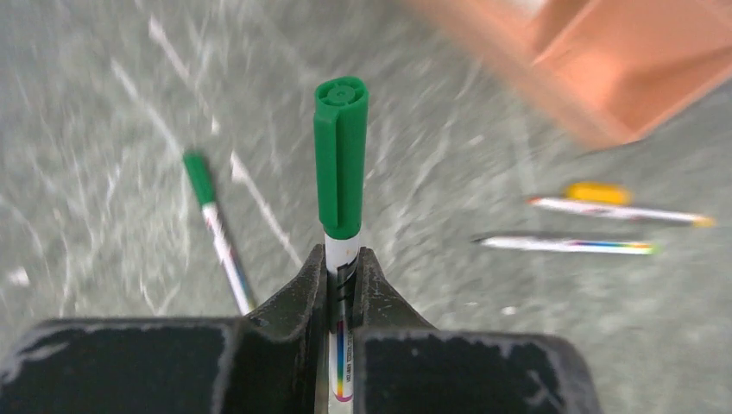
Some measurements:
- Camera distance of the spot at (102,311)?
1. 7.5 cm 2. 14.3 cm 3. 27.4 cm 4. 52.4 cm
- 3. 27.4 cm
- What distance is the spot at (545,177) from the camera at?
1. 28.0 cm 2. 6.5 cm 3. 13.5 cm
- 1. 28.0 cm
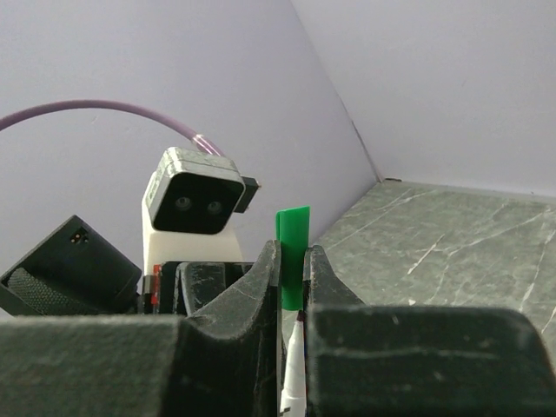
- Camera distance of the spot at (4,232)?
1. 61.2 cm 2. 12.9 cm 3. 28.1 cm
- 1. 61.2 cm
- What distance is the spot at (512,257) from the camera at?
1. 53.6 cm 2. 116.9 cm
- 1. 53.6 cm
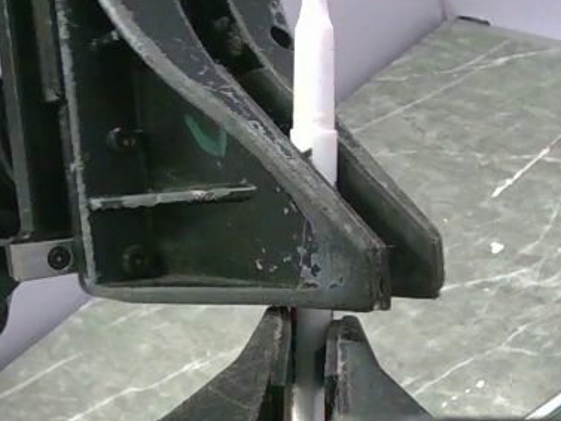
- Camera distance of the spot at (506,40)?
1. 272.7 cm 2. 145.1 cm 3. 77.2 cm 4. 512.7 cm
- 3. 77.2 cm
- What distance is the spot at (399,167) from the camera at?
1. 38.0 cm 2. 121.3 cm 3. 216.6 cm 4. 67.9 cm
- 4. 67.9 cm
